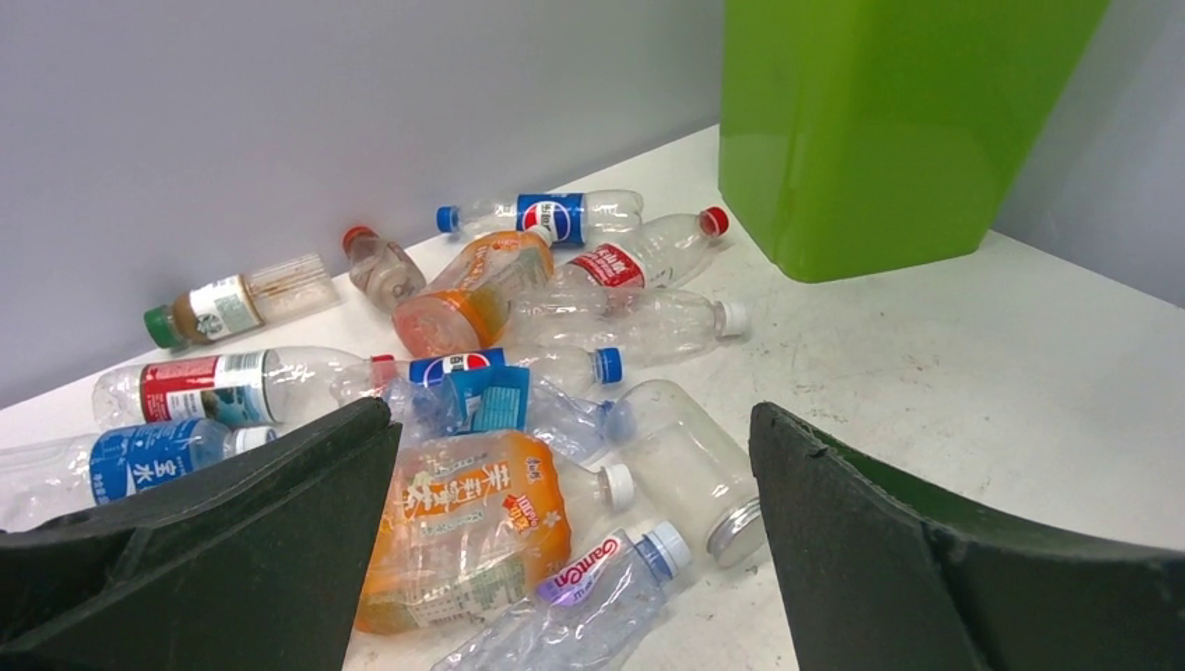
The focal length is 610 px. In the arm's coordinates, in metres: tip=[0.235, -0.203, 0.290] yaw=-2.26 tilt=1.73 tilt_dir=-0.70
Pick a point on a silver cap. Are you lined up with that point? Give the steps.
Silver cap: at (735, 533)
Going straight down, the gripper lands: below the picture
Error right in the picture ~ 0.086 m
Error up in the picture ~ 0.099 m
Picture right, in the arm's axes = (cos(yaw), sin(yaw)) = (cos(-2.26), sin(-2.26)) = (-0.636, -0.772)
Picture up, in the arm's axes = (-sin(yaw), cos(yaw)) = (0.772, -0.636)
Move = error right * picture right + error up * picture up = 0.086 * (-0.636, -0.772) + 0.099 * (0.772, -0.636) = (0.022, -0.129) m
New position = tip + move = (0.235, -0.203) + (0.022, -0.129) = (0.257, -0.332) m
Distance to move = sqrt(0.022**2 + (-0.129)**2) = 0.131 m
Lined up (within 0.02 m)? 0.131 >= 0.02, so no
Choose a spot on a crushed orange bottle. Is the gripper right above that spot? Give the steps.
Crushed orange bottle: at (470, 538)
Going straight down, the gripper lands: below the picture
Error right in the picture ~ -0.076 m
Error up in the picture ~ 0.093 m
Picture right, in the arm's axes = (cos(yaw), sin(yaw)) = (cos(-2.26), sin(-2.26)) = (-0.636, -0.772)
Picture up, in the arm's axes = (-sin(yaw), cos(yaw)) = (0.772, -0.636)
Move = error right * picture right + error up * picture up = -0.076 * (-0.636, -0.772) + 0.093 * (0.772, -0.636) = (0.120, 0.000) m
New position = tip + move = (0.235, -0.203) + (0.120, 0.000) = (0.355, -0.203) m
Distance to move = sqrt(0.120**2 + 0.000**2) = 0.120 m
Lined up (within 0.02 m)? 0.120 >= 0.02, so no
